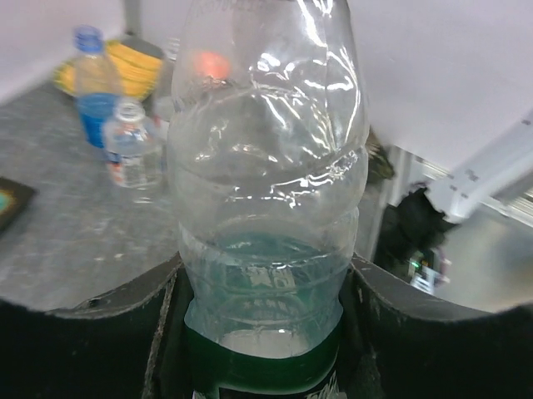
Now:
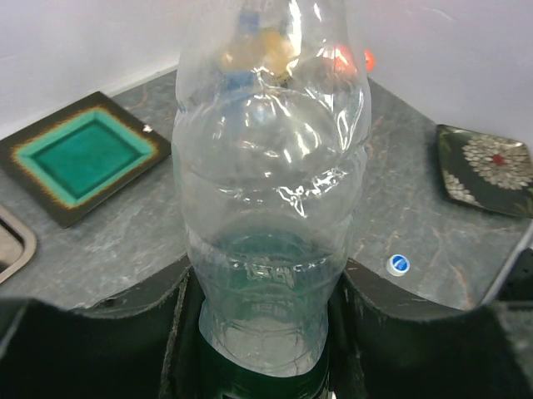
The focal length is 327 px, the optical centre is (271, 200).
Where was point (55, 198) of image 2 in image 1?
out of view
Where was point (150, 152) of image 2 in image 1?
[2, 202]
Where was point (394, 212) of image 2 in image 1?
hidden
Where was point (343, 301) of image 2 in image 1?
on the gripper
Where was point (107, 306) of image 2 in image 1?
on the gripper
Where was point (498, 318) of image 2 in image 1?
on the gripper
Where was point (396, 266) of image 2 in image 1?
hidden
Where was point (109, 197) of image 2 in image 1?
out of view
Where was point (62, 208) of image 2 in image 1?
out of view
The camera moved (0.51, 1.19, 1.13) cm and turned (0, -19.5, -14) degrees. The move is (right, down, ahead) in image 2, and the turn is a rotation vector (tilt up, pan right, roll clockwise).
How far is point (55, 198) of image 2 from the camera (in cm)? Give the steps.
Same point in image 1: out of view, so can't triangulate
Depth ≈ 47.2 cm
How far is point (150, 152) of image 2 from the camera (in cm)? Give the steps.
Same point in image 1: (2, 202)
Lens distortion: small
Without the rotation = (2, 202) rotated by (0, 19.5, 14) degrees = (157, 160)
Disparity in y = 160 - 152 = 8 px, too small to triangulate
Depth ≈ 54.0 cm
